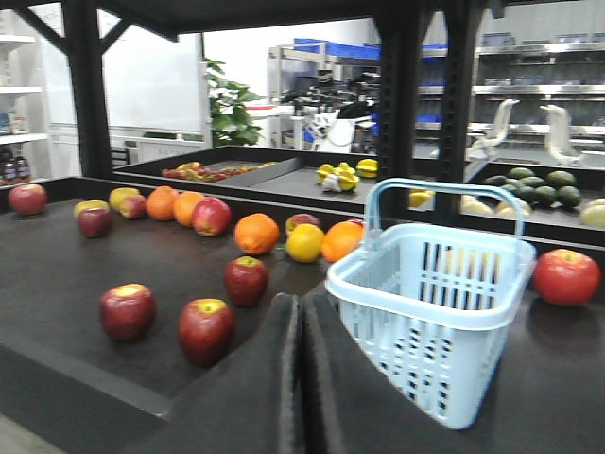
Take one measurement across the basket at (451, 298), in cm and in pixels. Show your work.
Physical span ≈ 20.5 cm
Edge pixels: (345, 256), (510, 322)
Span in pixels = √((510 − 345)² + (322 − 256)²) = 178 px
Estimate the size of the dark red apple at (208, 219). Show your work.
Physical span ≈ 9.8 cm
Edge pixels: (199, 234), (221, 201)
Span in pixels = √((221 − 199)² + (234 − 201)²) = 40 px
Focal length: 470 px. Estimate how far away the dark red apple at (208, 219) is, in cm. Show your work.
Depth = focal length × physical span ÷ span in pixels = 470 × 9.8 ÷ 40 = 115.2 cm
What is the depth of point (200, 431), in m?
0.06
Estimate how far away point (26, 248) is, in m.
1.10
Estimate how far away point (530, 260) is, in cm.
57.7
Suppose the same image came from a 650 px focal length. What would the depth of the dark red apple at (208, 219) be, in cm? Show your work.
Depth = focal length × physical span ÷ span in pixels = 650 × 9.8 ÷ 40 = 159.3 cm
